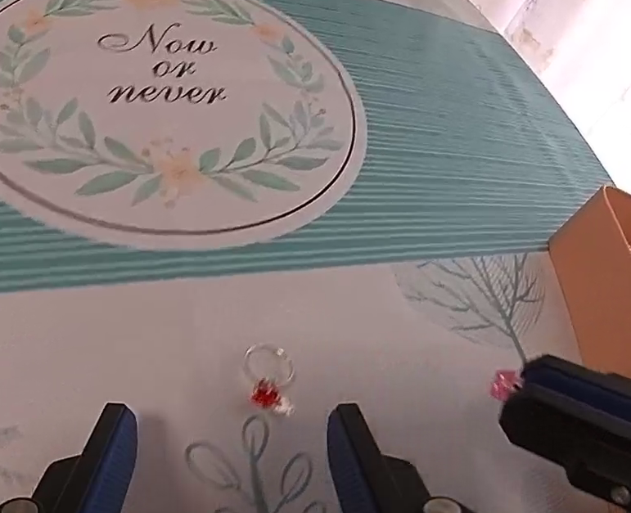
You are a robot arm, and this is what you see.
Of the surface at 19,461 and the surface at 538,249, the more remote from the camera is the surface at 538,249.
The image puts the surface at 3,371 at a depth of 0.121 meters.
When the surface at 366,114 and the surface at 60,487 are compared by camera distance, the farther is the surface at 366,114.
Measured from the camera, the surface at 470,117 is 0.301 meters away.
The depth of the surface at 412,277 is 0.203 meters.
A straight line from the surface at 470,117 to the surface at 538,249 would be 0.098 meters long.
